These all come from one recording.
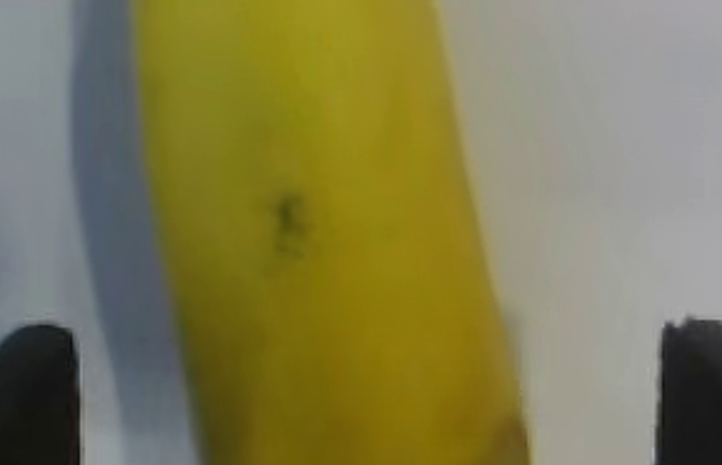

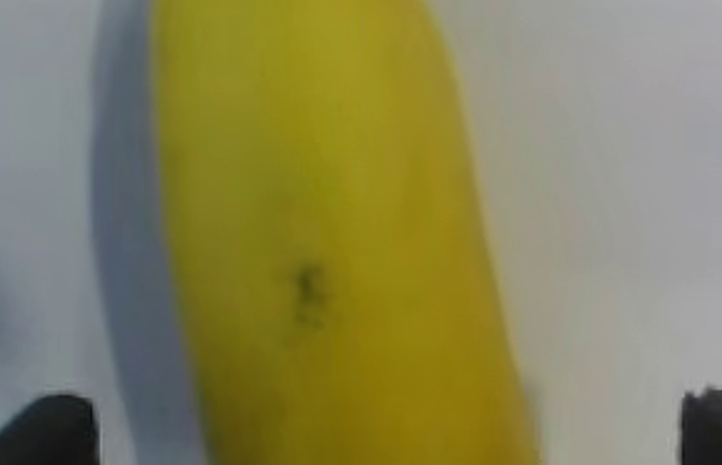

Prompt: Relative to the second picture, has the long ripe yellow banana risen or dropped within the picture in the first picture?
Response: risen

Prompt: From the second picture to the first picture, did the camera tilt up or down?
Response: down

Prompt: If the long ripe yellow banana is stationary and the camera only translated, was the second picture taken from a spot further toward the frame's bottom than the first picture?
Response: no

